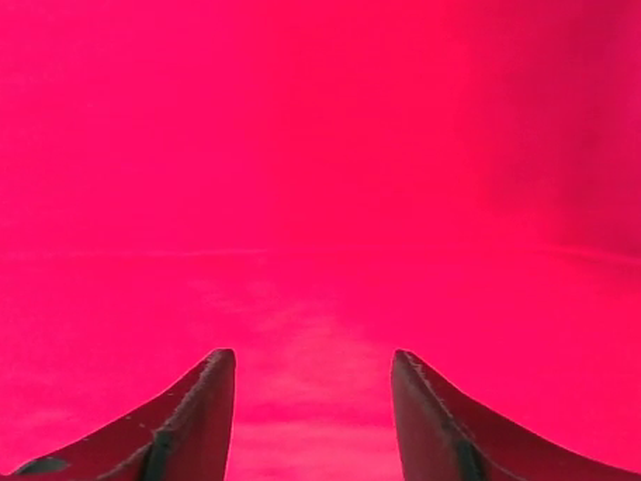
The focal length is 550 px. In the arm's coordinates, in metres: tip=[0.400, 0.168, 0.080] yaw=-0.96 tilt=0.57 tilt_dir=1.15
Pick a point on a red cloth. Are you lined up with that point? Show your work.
Red cloth: pixel (316, 161)
Spot straight below the gripper: (370, 278)
Offset right in the image ≈ -0.020 m
Offset up in the image ≈ 0.043 m
Image right, in the arm's axes = (cos(yaw), sin(yaw)) = (cos(-0.96), sin(-0.96)) = (0.574, -0.819)
Image up, in the arm's axes = (-sin(yaw), cos(yaw)) = (0.819, 0.574)
Move = offset right * image right + offset up * image up = -0.020 * (0.574, -0.819) + 0.043 * (0.819, 0.574) = (0.024, 0.041) m
Target = tip + move = (0.400, 0.168) + (0.024, 0.041) = (0.424, 0.209) m
Distance to move = sqrt(0.024^2 + 0.041^2) = 0.048 m
Lined up (within 0.02 m)? 0.048 >= 0.02, so no
